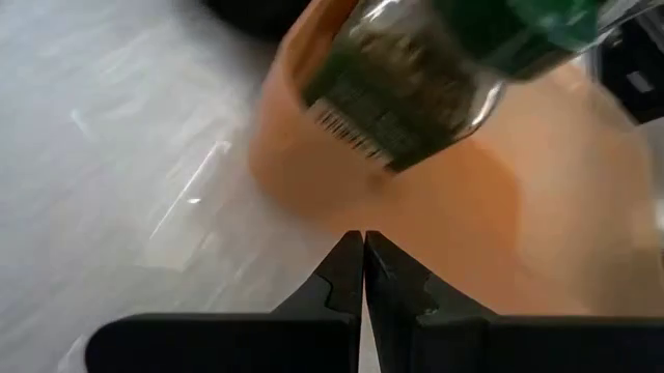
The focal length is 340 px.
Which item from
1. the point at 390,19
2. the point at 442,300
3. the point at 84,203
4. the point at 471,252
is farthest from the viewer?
the point at 471,252

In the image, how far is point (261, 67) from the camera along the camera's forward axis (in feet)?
0.518

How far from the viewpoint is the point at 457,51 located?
0.082 meters

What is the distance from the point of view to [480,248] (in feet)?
0.632

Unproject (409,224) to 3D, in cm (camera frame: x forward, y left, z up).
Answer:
(17.3, -3.8, -1.8)

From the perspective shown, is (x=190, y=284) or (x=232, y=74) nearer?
(x=190, y=284)

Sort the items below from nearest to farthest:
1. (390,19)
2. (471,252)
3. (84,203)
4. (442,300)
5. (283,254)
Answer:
(442,300) → (390,19) → (84,203) → (283,254) → (471,252)

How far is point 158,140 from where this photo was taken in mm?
127

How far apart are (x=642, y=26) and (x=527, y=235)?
0.468m

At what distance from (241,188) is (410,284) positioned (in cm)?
8.9

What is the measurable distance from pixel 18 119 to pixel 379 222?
0.466ft

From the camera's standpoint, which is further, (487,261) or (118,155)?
(487,261)

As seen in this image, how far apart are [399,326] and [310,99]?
7.3cm

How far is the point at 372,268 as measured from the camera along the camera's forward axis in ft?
0.276

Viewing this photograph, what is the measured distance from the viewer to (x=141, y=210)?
118 mm

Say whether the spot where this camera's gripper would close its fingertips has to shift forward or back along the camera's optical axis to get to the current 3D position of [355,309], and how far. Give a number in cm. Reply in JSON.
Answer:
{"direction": "back", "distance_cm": 4.9}

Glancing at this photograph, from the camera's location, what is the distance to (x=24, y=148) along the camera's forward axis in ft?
0.350

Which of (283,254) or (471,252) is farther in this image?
(471,252)

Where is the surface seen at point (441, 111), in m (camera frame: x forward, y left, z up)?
(0.096, -0.031, 0.022)

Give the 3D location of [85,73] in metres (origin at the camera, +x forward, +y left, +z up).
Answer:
(0.121, 0.091, 0.043)

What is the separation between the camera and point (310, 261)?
143mm

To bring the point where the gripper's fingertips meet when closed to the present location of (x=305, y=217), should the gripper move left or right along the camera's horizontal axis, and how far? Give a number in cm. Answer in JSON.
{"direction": "left", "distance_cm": 2.3}

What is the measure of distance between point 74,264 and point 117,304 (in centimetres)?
1.8

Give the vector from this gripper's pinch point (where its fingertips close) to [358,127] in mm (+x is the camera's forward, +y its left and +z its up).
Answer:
(0, 2, 39)

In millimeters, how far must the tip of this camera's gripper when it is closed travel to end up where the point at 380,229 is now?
55

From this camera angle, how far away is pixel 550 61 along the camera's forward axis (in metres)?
0.075

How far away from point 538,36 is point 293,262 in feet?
0.364
